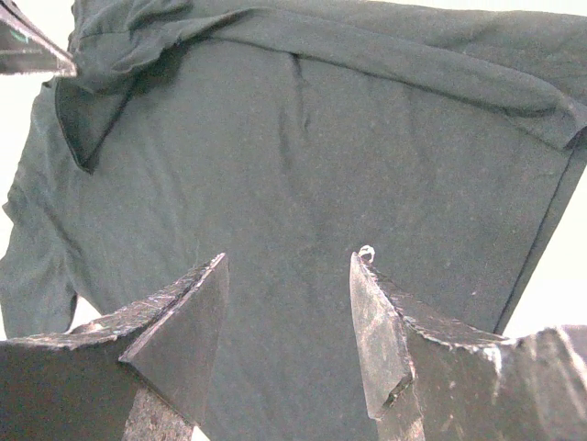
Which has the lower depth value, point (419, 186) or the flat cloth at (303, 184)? Point (419, 186)
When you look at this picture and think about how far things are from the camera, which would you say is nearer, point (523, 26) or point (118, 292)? Point (523, 26)
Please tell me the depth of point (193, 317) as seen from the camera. 10.2cm
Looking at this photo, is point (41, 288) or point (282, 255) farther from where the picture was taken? Point (41, 288)
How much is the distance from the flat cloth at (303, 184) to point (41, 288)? 41.9cm
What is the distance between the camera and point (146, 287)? 40.1cm
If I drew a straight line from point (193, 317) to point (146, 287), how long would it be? 33.5cm
